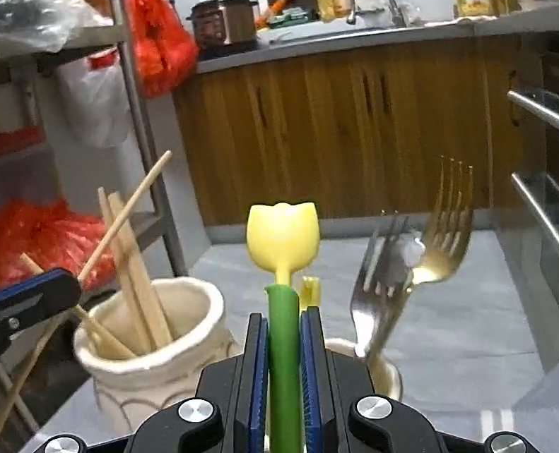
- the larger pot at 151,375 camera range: 179 mm.
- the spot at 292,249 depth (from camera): 138 mm.
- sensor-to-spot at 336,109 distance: 1531 mm.
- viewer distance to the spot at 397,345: 1101 mm.
